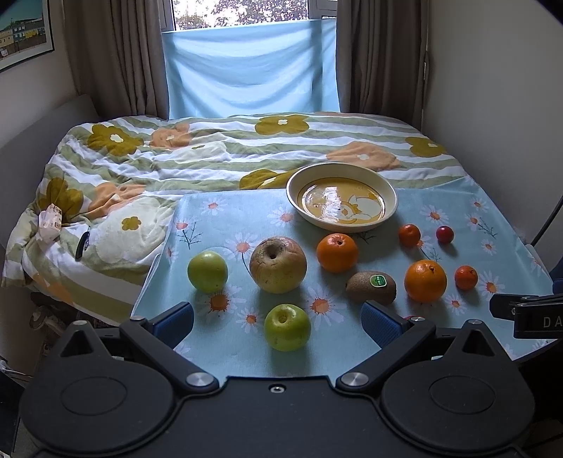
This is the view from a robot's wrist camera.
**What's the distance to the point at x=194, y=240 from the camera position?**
roughly 0.425 meters

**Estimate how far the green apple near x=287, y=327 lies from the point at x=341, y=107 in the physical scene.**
roughly 1.629 meters

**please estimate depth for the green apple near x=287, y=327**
roughly 0.259 meters

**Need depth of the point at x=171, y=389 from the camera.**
roughly 0.055 meters

